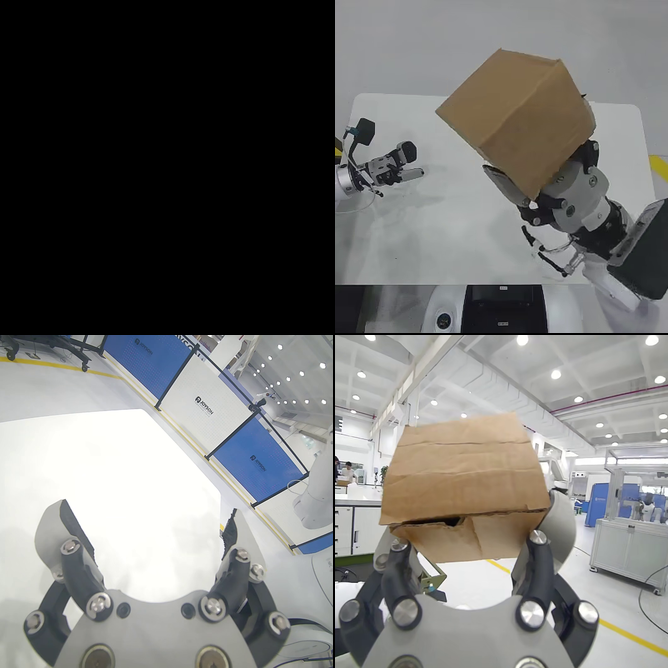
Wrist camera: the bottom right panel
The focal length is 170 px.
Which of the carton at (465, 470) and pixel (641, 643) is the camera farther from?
pixel (641, 643)

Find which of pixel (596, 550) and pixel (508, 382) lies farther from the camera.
pixel (508, 382)

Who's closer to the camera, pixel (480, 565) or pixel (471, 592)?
pixel (471, 592)

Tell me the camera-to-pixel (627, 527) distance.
2.76 metres

